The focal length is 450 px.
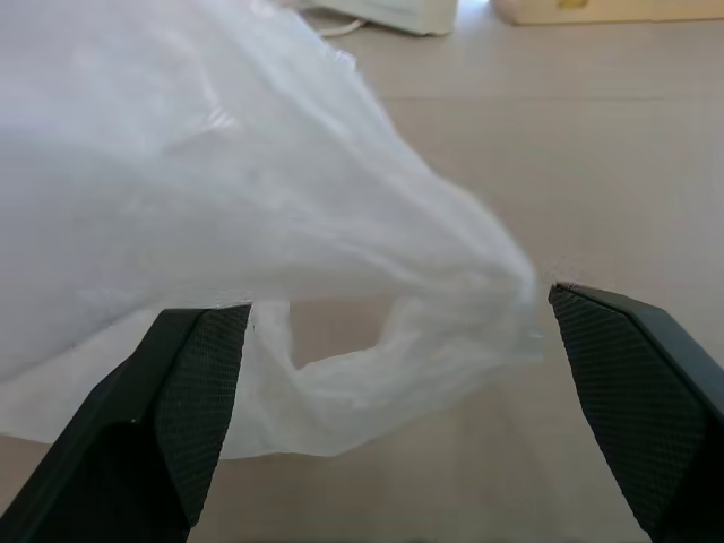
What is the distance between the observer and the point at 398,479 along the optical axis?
95 millimetres

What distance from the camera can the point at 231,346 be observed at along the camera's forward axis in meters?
0.088

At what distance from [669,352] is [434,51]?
0.343 m

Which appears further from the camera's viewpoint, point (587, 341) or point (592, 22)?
point (592, 22)

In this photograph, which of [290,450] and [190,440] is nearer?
[190,440]

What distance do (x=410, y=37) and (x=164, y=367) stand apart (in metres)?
0.391

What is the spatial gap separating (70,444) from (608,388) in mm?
84

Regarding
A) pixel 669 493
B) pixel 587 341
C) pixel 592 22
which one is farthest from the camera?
pixel 592 22

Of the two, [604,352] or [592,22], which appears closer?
[604,352]

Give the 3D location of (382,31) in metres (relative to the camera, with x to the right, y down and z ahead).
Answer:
(0.019, -0.220, 0.402)

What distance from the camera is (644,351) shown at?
0.069 metres

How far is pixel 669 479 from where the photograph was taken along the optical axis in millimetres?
63

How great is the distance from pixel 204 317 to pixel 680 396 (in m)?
0.073

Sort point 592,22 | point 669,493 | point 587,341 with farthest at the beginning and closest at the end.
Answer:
1. point 592,22
2. point 587,341
3. point 669,493

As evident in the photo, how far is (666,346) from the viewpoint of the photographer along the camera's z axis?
0.218 ft

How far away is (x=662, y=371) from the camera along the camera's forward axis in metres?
0.065

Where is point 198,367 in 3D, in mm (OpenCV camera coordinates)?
(-27, 15, 73)

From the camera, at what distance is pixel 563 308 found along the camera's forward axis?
97mm

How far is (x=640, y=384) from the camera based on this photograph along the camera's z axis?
2.74 inches

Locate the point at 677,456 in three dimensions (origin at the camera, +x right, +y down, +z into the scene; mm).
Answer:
(44, 26, 62)

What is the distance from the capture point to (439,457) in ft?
0.320

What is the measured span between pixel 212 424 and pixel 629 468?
70mm
